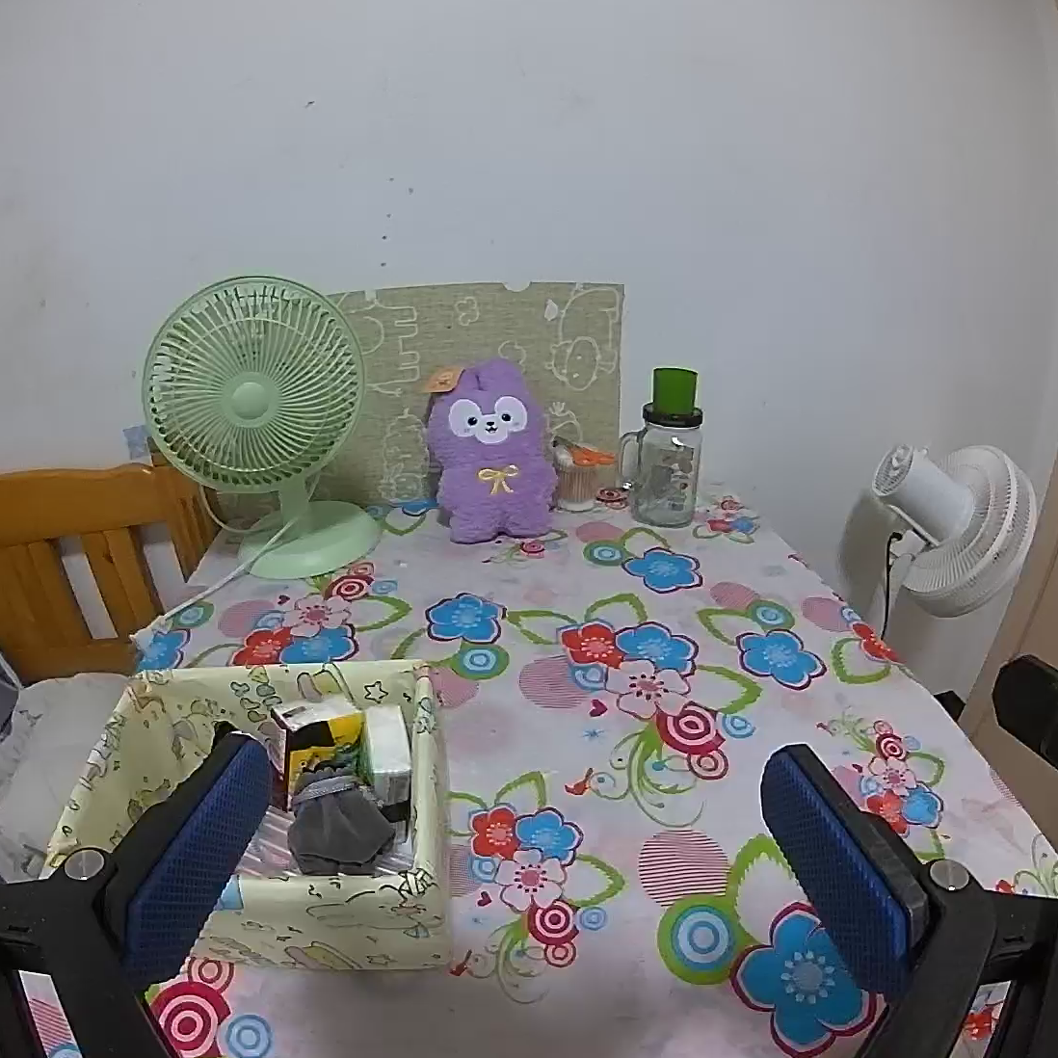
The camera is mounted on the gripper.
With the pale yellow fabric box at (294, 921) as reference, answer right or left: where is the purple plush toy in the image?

right

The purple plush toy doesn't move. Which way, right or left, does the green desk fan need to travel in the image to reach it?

right

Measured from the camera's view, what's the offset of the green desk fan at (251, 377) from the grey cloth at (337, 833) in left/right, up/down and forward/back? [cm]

left 14.7, up 30.3 and forward 21.3

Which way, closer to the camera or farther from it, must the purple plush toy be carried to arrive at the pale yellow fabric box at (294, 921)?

closer

